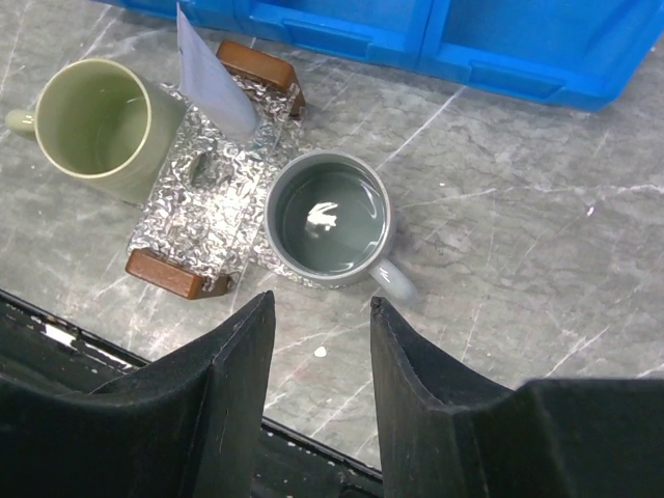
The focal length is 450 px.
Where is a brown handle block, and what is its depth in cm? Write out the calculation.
Location: (146, 267)
Edges: (127, 260), (225, 293)
Size in pixels = √((225 − 127)² + (293 − 260)²) = 103 px
Physical size ≈ 8.2 cm
Distance = focal length × physical size / size in pixels = 450 × 8.2 / 103 = 35.8 cm
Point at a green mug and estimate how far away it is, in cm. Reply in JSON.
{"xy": [104, 121], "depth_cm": 39.4}
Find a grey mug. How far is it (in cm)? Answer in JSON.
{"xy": [330, 220], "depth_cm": 39.5}
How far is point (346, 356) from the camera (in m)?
0.395
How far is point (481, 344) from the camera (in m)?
0.388
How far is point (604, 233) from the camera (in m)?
0.386
